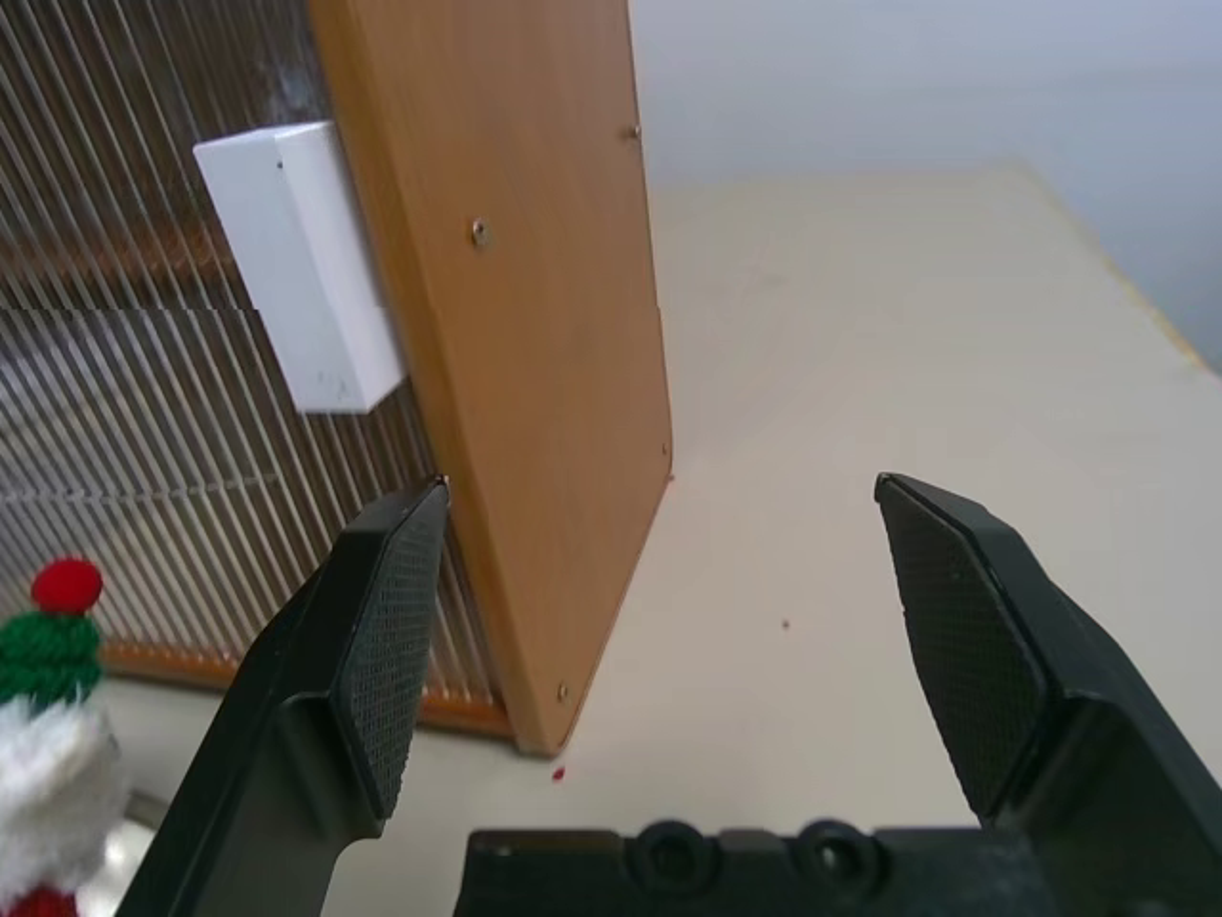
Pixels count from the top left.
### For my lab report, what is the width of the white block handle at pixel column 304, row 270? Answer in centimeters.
2.5

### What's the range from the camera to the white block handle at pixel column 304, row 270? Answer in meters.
0.137

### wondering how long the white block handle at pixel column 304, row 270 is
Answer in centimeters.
5.3

